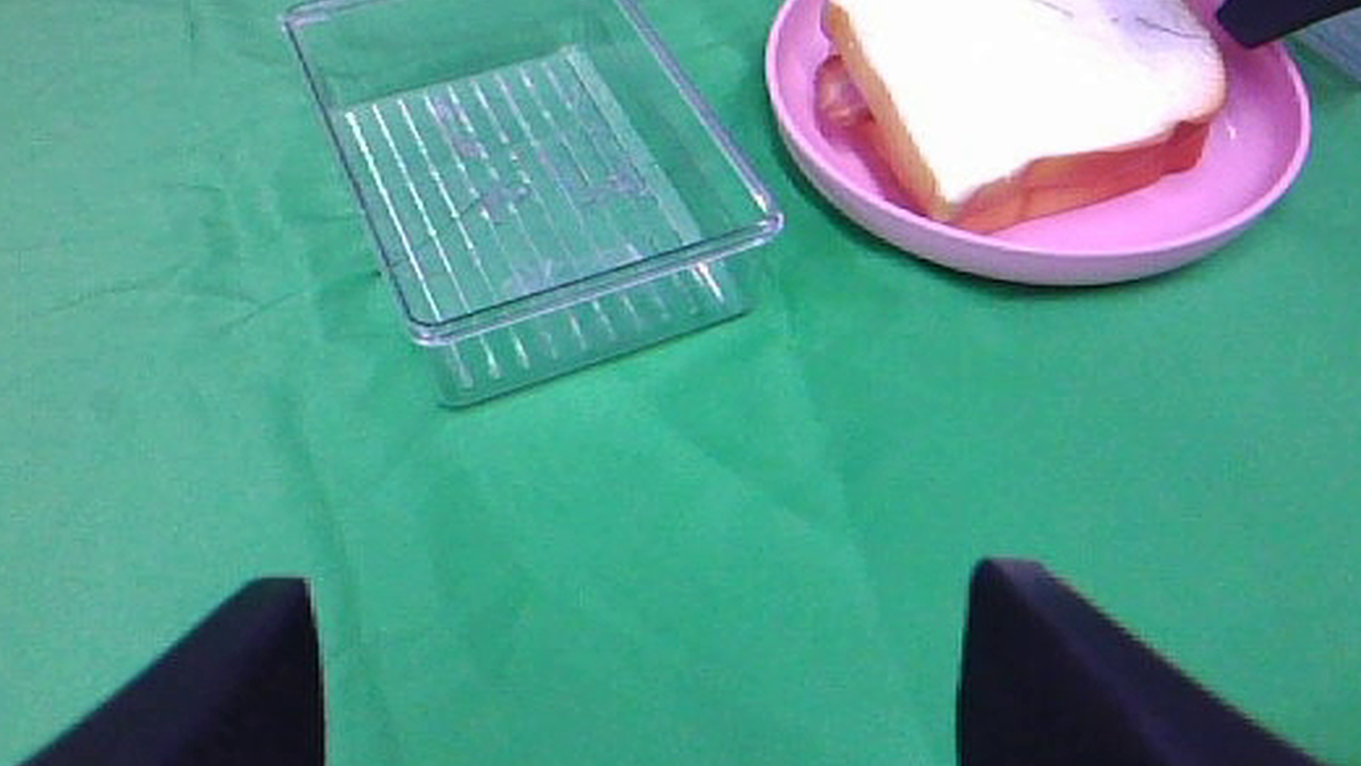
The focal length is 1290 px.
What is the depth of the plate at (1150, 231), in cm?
49.1
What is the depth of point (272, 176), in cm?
52.3
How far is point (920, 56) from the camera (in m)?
0.519
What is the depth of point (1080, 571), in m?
0.406
